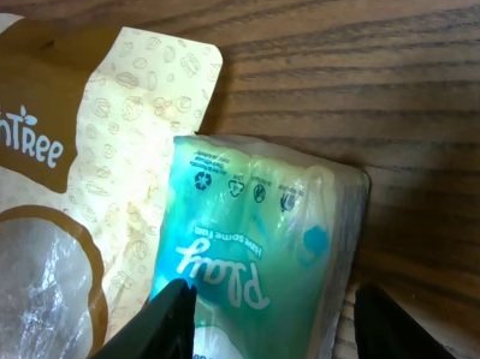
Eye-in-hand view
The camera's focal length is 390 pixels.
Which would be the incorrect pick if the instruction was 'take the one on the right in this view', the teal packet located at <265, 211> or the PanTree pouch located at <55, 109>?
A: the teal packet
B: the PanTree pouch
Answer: B: the PanTree pouch
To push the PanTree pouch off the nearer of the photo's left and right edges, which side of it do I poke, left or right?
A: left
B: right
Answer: B: right
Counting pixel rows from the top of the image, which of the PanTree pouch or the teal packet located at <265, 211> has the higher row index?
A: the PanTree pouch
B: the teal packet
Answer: B: the teal packet
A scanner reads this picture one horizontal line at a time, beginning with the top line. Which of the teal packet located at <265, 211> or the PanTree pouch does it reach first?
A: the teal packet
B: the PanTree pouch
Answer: B: the PanTree pouch
